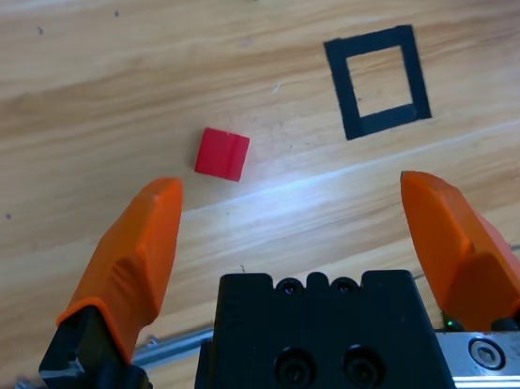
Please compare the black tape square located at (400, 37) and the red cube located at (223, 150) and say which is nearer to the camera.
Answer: the red cube
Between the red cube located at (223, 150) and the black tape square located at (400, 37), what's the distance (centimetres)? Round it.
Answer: 23 centimetres
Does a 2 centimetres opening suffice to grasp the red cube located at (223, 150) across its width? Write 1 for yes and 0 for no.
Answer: 0
